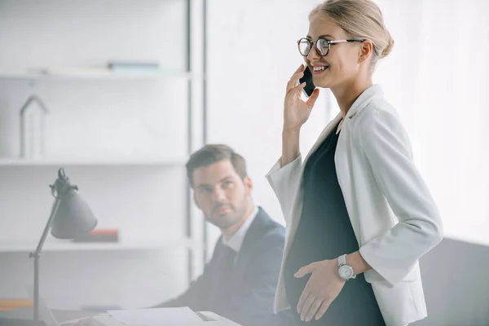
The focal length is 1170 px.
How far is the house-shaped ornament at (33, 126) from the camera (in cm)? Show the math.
Opposite edges: (33, 95), (33, 158)
Actual size ≈ 26.4 cm
Size in the image = 158 − 95 = 63 px
Depth = focal length × actual size ÷ size in the image = 1170 × 26.4 ÷ 63 = 490.3 cm
